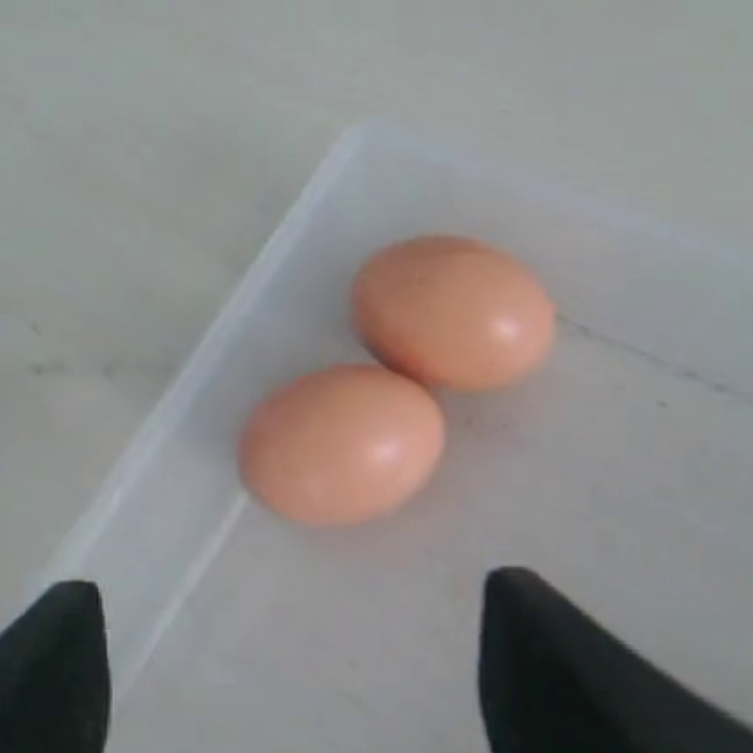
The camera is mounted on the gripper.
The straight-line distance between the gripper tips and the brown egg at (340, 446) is 112 mm.
